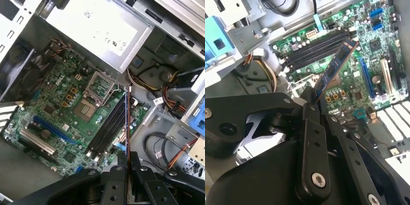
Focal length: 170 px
(1) Is it the point at column 193, row 76 or the motherboard near column 56, row 115 that's closer to the camera?
Solution: That would be the point at column 193, row 76.
(2) Is the point at column 165, row 78 at a shallower depth than the point at column 201, row 30? Return a boolean.
Solution: False
(3) Along the viewing direction, how far away is the point at column 176, row 81?
Solution: It's 12.5 inches away.
(4) please estimate depth for the point at column 138, row 12
Solution: 8.8 inches from the camera.
(5) How long would a straight line from the point at column 193, row 76 to the motherboard near column 56, row 115 be?
Solution: Estimated: 11.5 inches.
(6) Can you tell me whether the point at column 38, row 20 or the point at column 164, row 163 is closer to the camera?
Solution: That's the point at column 38, row 20.
